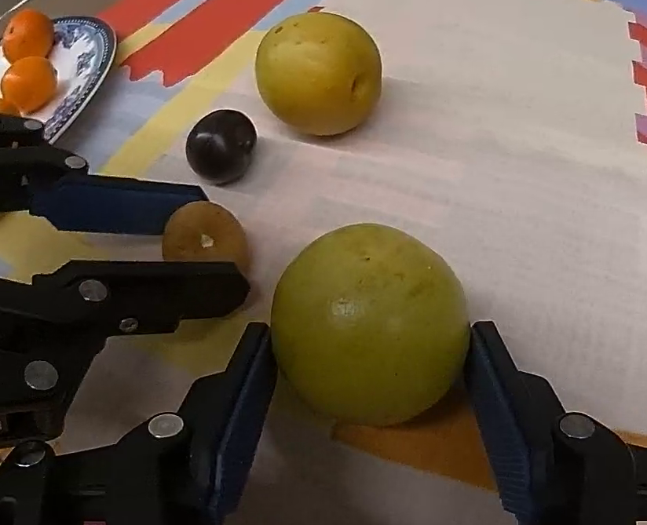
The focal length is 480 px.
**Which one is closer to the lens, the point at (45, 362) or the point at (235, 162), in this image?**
the point at (45, 362)

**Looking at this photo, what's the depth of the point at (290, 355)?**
0.11 m

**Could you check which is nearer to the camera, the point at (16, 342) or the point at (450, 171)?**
the point at (16, 342)

